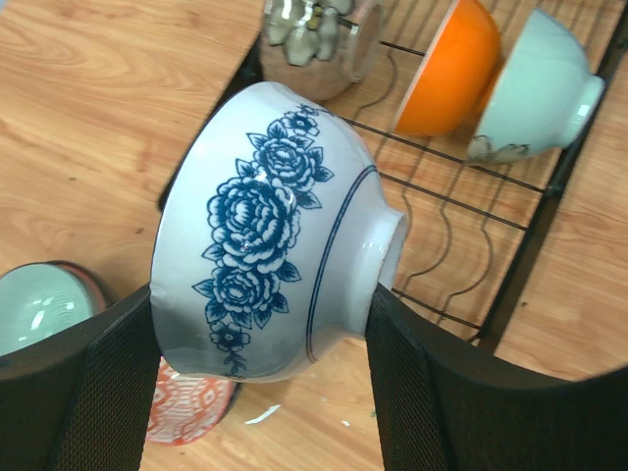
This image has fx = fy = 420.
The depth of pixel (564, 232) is 37.2 cm.
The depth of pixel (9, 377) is 6.1 cm.
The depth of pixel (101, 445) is 8.9 cm.
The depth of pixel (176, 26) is 48.7 cm.
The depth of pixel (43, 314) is 34.8 cm.
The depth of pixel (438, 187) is 39.2 cm.
